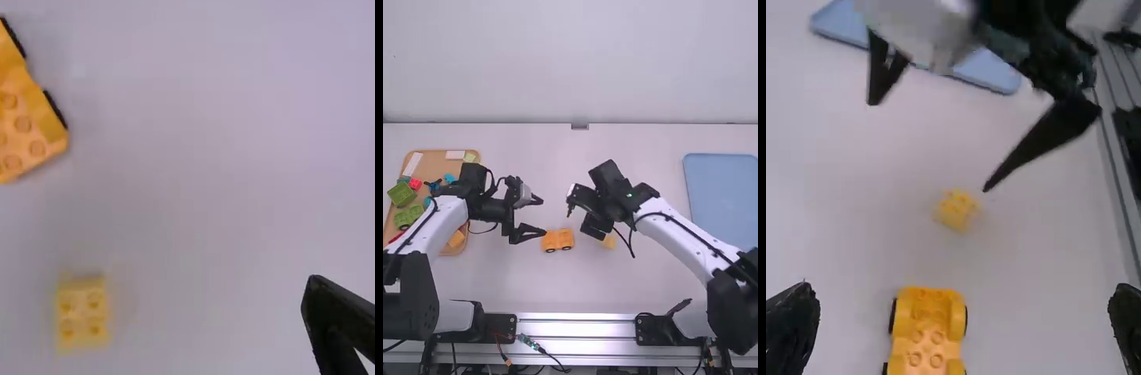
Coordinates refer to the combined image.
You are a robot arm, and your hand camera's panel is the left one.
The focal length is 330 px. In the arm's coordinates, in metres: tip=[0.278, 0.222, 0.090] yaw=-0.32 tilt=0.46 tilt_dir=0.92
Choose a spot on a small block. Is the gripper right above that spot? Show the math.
Small block: pixel (82, 312)
Going straight down, the gripper lands at: (113, 225)
Offset right in the image ≈ -0.020 m
Offset up in the image ≈ -0.048 m
Image right, in the arm's axes = (cos(yaw), sin(yaw)) = (cos(-0.32), sin(-0.32)) = (0.949, -0.315)
Image up, in the arm's axes = (-sin(yaw), cos(yaw)) = (0.315, 0.949)
Move = offset right × image right + offset up × image up = -0.020 × (0.949, -0.315) + (-0.048) × (0.315, 0.949) = (-0.034, -0.039) m
New position = tip + move = (0.278, 0.222) + (-0.034, -0.039) = (0.244, 0.183) m
Distance to move = √((-0.034)² + (-0.039)²) = 0.052 m
Lined up (within 0.02 m)? 0.052 ≥ 0.02, so no
